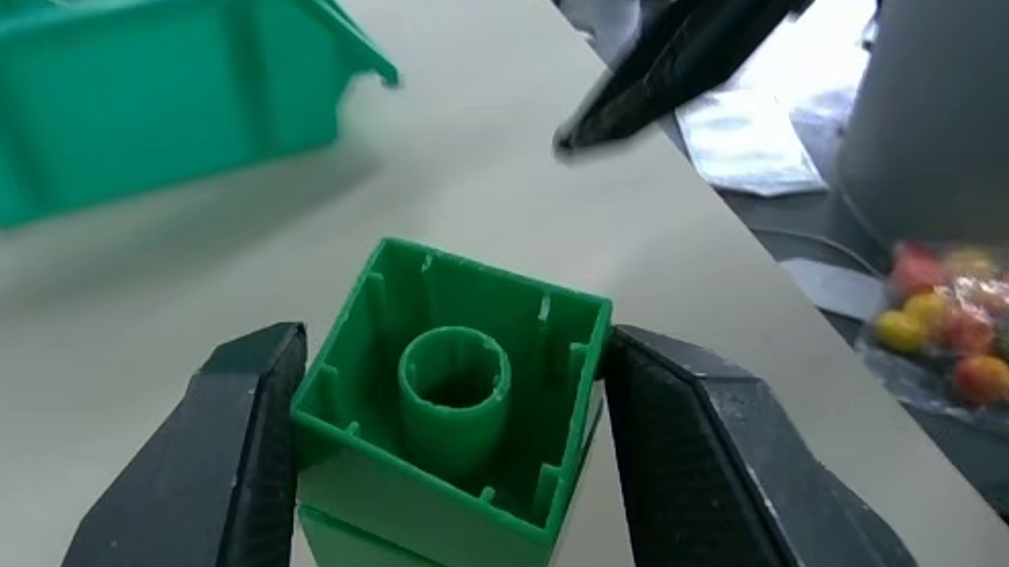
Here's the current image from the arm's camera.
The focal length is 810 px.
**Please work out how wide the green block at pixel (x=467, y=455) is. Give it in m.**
Roughly 0.032 m.

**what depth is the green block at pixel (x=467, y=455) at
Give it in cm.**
Depth: 9.8 cm.

